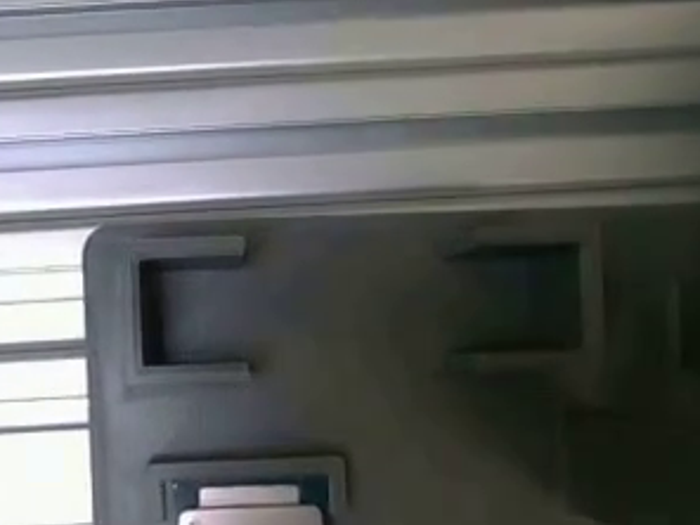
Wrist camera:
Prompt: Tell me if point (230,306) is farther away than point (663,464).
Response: yes

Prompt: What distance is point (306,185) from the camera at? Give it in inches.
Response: Somewhere near 11 inches.

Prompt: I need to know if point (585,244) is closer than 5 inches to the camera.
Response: no

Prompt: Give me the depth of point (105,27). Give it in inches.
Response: It's 11 inches away.

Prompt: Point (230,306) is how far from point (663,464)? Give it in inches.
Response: Best guess: 5 inches.

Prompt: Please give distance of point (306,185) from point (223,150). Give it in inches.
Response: It comes to 1 inch.

